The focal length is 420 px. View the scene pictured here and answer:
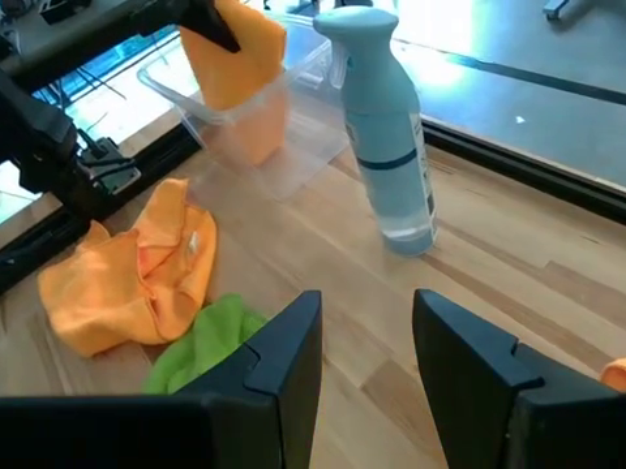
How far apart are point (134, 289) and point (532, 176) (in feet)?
1.509

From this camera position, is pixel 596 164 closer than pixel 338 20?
No

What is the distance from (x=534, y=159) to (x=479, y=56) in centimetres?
203.2

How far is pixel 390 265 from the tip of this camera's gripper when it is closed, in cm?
33.0

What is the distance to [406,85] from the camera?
0.995 ft

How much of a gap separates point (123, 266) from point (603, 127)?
179.8 cm

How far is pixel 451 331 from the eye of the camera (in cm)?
7.9

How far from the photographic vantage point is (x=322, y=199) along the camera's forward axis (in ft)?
1.726

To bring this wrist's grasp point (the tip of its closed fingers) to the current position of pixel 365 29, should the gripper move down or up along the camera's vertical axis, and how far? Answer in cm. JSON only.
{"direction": "up", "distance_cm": 14.9}

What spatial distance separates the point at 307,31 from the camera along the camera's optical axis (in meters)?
0.517

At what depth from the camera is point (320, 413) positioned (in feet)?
1.172

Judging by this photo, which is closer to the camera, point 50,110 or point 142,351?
point 142,351

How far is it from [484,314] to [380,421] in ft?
0.423

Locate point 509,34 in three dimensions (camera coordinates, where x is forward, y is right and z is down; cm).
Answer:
(221.9, 105.8, -107.8)

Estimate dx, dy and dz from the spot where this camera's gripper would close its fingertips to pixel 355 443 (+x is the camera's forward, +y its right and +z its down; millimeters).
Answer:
(224, 18, 147)

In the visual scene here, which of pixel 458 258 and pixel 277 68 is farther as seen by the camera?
pixel 277 68

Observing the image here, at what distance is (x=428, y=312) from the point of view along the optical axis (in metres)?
0.091

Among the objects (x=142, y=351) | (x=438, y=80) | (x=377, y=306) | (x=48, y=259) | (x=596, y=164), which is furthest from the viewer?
(x=438, y=80)

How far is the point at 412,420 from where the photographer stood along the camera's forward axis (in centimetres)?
33.0

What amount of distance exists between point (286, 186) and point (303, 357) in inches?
19.00

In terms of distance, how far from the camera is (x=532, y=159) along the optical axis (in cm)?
44.5

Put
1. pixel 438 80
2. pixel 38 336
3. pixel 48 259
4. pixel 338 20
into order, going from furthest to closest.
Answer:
pixel 438 80 → pixel 48 259 → pixel 38 336 → pixel 338 20

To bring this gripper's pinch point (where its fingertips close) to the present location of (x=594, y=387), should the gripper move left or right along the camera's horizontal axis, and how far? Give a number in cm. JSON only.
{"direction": "right", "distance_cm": 2.5}

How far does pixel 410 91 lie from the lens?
1.010ft

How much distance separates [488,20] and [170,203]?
2.472 m

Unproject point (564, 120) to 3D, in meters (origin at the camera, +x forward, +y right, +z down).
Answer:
(1.688, 1.037, -0.471)

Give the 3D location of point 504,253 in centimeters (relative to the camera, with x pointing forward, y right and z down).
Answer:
(39.8, 18.4, 1.8)
